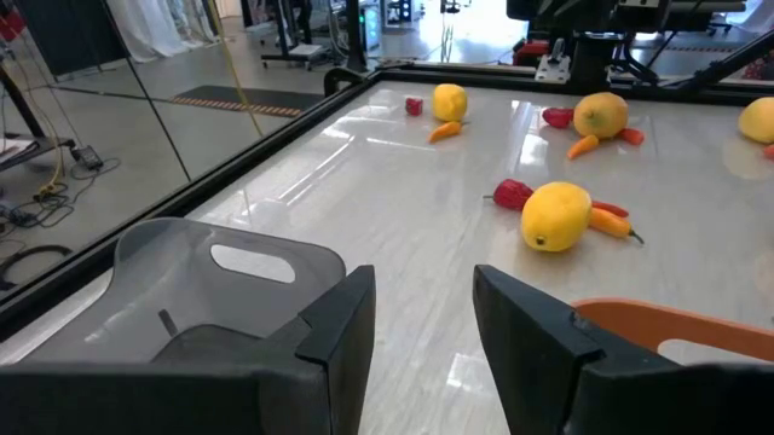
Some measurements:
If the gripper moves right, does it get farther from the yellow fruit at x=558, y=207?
No.
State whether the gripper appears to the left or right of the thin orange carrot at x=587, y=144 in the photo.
left
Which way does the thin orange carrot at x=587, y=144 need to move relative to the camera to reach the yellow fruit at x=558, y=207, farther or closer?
closer
